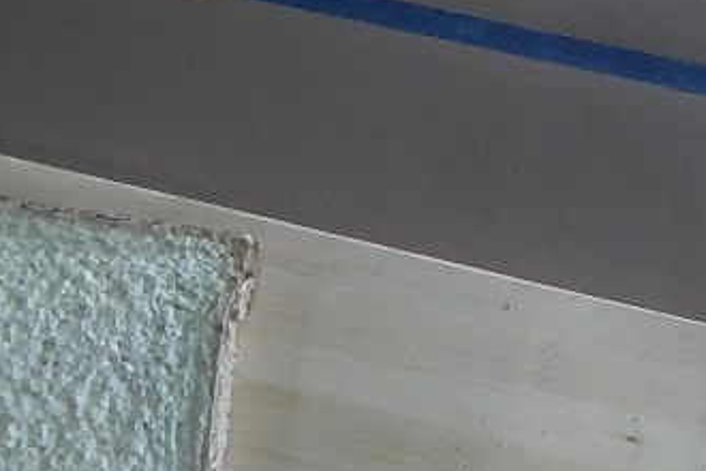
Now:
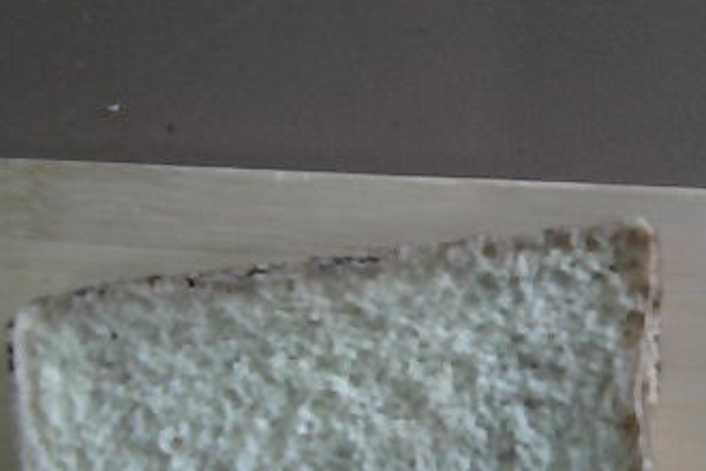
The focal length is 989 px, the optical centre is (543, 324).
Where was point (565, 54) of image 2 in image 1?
[184, 120]
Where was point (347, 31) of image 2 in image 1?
[68, 82]
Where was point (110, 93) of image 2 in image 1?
out of view
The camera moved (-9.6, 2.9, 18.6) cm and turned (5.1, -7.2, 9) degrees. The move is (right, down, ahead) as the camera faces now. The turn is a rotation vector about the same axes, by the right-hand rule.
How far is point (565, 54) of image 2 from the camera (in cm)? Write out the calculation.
Same point in image 1: (184, 120)
Lens distortion: small
With the camera's turn undone = (184, 120) rotated by (-5.1, 7.2, -9) degrees = (303, 262)
Parallax in x = 303 − 565 = -262 px
Pixels from centre = 303 − 543 = -240 px
Depth = (focal length × move right − pixels from centre × move ahead) ÷ parallax = (989 × (-9.6) − (-240) × 18.6) ÷ (-262) = (-9494.4 − (-4464)) ÷ (-262) = -5030.4 ÷ (-262) = 19.2 cm
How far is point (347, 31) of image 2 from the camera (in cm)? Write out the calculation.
Same point in image 1: (68, 82)
Lens distortion: small
With the camera's turn undone = (68, 82) rotated by (-5.1, 7.2, -9) degrees = (195, 246)
Parallax in y = 246 − 31 = 215 px
Pixels from centre = 246 − 324 = -78 px
Depth = (focal length × move down − pixels from centre × move ahead) ÷ parallax = (989 × 2.9 − (-78) × 18.6) ÷ 215 = (2868.1 − (-1450.8)) ÷ 215 = 4318.9 ÷ 215 = 20.1 cm
